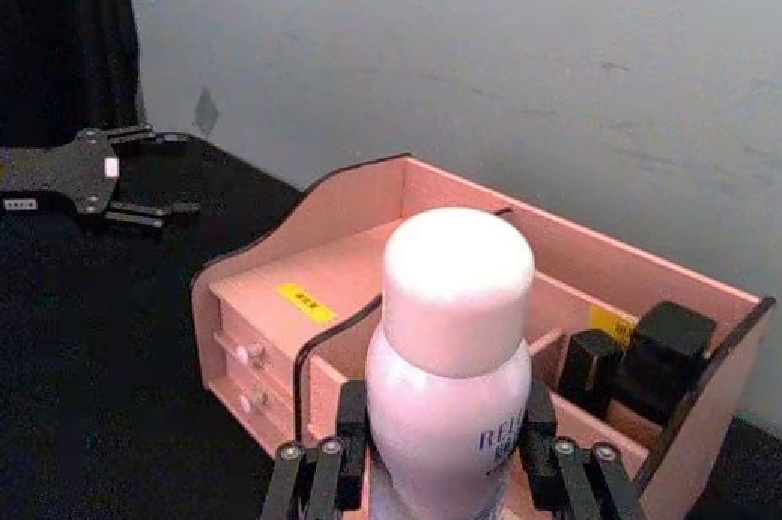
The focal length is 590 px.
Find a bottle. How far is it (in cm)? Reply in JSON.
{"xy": [447, 359], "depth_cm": 12.6}
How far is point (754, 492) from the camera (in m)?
0.358
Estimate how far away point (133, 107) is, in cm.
101.3
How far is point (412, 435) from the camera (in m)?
0.134
